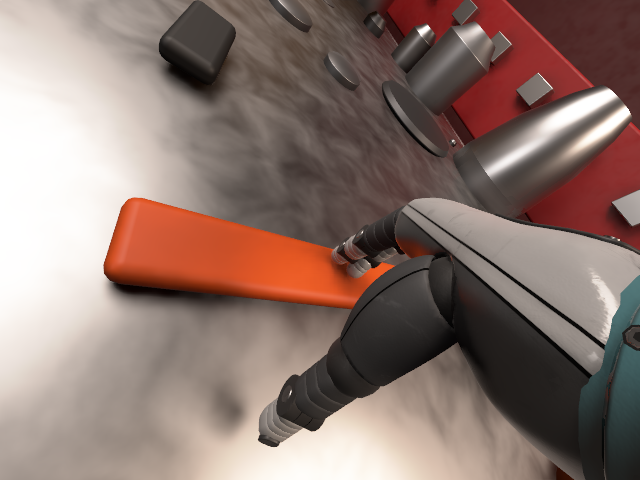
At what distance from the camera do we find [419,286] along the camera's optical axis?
80mm

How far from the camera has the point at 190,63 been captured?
0.736ft

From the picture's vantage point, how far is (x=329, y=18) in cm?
67.3

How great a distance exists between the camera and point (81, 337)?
0.118 meters

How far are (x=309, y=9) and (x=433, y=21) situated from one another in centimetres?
90.1

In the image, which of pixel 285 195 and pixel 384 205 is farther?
pixel 384 205

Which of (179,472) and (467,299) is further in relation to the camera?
(179,472)

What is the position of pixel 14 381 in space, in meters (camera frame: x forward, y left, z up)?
(0.101, 0.113, -0.052)

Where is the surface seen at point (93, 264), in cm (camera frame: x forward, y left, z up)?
(13.3, 11.0, -1.2)

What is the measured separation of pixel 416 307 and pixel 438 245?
0.023 meters

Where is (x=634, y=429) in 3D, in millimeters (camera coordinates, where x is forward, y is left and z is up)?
(36, -41, -25)

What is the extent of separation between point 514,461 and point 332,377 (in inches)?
11.40

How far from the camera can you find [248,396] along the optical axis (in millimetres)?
146

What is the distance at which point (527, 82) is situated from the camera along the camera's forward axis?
0.899 meters

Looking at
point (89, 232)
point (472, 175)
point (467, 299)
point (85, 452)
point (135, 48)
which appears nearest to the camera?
point (467, 299)

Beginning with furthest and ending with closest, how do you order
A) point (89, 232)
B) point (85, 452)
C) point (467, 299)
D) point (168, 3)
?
point (168, 3)
point (89, 232)
point (85, 452)
point (467, 299)

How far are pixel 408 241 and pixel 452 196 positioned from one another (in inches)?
20.63

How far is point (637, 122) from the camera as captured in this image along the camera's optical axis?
3.781 ft

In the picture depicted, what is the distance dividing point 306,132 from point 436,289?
28.9 cm

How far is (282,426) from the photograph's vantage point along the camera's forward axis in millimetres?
116

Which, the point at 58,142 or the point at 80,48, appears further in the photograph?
the point at 80,48

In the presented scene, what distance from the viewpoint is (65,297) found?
0.121 metres

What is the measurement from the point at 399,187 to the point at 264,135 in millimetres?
230
